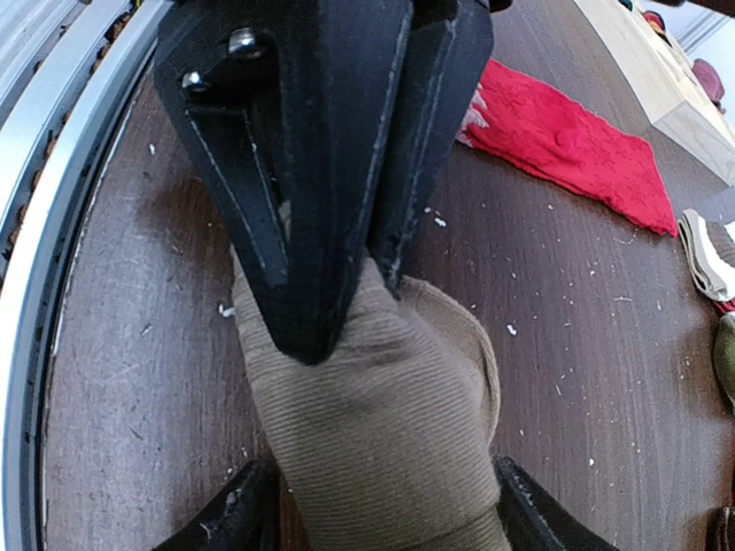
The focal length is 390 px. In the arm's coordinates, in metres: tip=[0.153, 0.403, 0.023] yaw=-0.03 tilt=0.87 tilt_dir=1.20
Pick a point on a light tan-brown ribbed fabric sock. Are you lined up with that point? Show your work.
Light tan-brown ribbed fabric sock: pixel (379, 431)
Spot straight below the gripper: (378, 481)
Offset right in the picture ≈ -0.010 m
Offset up in the picture ≈ 0.014 m
Picture right, in the arm's axes = (cos(yaw), sin(yaw)) = (cos(-0.03), sin(-0.03)) = (1.000, -0.030)
Picture up, in the arm's axes = (-sin(yaw), cos(yaw)) = (0.030, 1.000)
Move = offset right × picture right + offset up × picture up = -0.010 × (1.000, -0.030) + 0.014 × (0.030, 1.000) = (-0.010, 0.014) m
New position = tip + move = (0.153, 0.403) + (-0.010, 0.014) = (0.143, 0.417) m
Length of the move = √((-0.010)² + 0.014²) = 0.017 m
Lined up (within 0.02 m)? 0.017 < 0.02, so yes
